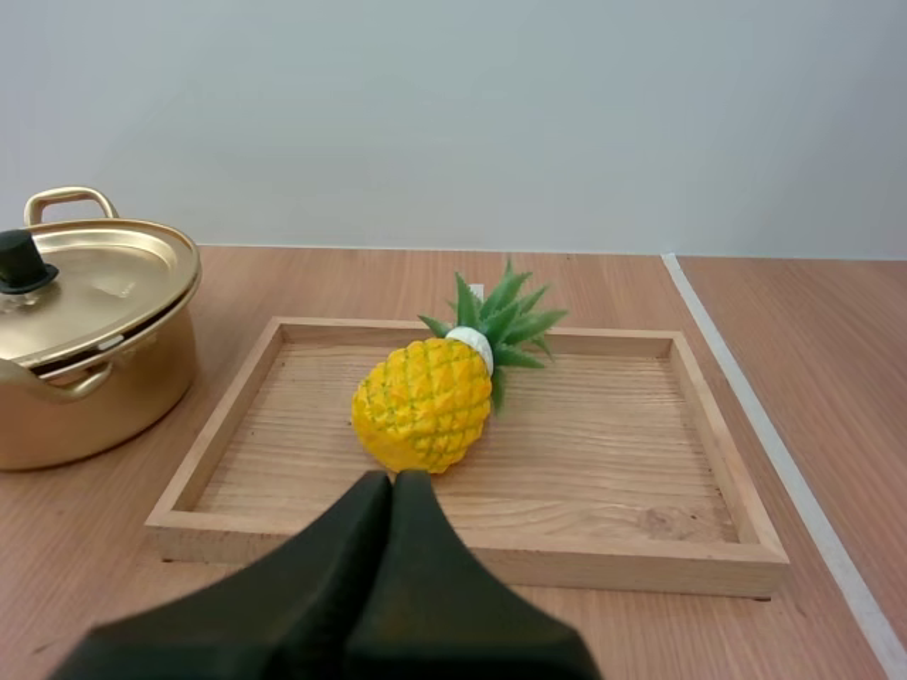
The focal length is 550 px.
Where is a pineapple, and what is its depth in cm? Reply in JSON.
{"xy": [423, 403], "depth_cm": 23.4}
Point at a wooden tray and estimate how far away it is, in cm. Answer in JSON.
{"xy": [605, 480], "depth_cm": 26.6}
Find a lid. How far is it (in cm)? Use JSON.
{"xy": [124, 269], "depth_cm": 31.1}
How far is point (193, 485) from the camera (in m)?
0.251
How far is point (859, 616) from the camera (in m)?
0.219
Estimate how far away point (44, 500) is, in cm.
26.8
